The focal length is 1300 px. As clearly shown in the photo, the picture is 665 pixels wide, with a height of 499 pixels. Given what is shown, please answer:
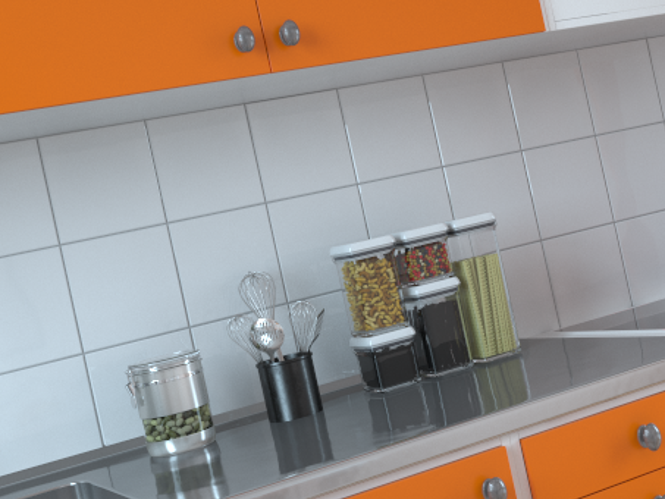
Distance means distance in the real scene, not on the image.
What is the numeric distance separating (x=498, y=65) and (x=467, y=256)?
493mm

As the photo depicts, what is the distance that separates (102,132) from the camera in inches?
89.7

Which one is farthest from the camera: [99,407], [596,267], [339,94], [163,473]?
[596,267]

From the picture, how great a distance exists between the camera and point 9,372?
220 cm

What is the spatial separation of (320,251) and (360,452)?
755 millimetres

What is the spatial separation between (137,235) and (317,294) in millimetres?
350

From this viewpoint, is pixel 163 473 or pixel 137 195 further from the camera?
pixel 137 195

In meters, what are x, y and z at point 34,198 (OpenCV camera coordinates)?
(-0.49, -0.09, 2.23)

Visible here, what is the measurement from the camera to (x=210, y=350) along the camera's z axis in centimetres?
233

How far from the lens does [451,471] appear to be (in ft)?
5.73

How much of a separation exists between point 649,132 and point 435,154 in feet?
1.73

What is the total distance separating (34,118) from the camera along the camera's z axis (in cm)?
198

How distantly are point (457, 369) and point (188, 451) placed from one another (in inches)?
19.5

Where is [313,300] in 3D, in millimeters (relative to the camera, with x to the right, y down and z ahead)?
(-33, 92, 2412)

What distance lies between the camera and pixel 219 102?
2.28m

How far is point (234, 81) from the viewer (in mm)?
2035

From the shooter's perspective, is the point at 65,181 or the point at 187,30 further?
the point at 65,181

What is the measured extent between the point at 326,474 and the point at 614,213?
1.23 m

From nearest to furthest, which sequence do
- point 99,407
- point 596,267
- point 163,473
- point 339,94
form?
point 163,473 < point 99,407 < point 339,94 < point 596,267

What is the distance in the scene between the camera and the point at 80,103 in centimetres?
192

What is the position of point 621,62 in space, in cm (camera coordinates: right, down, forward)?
(62, -40, 272)

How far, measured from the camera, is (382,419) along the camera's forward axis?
6.41 ft

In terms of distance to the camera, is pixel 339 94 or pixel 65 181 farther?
pixel 339 94
